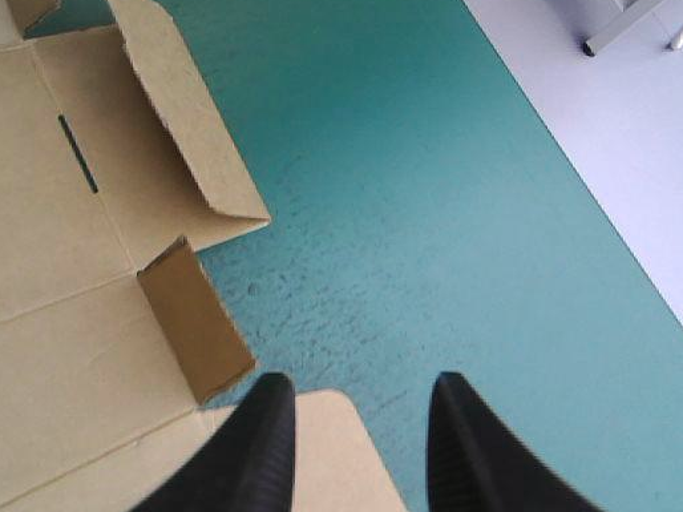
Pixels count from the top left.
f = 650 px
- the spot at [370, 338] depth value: 48 centimetres
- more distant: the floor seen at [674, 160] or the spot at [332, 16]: The floor seen at [674, 160]
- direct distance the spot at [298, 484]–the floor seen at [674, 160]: 152 centimetres
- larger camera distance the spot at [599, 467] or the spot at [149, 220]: The spot at [599, 467]
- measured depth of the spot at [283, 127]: 50 centimetres
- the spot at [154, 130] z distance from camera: 46 centimetres
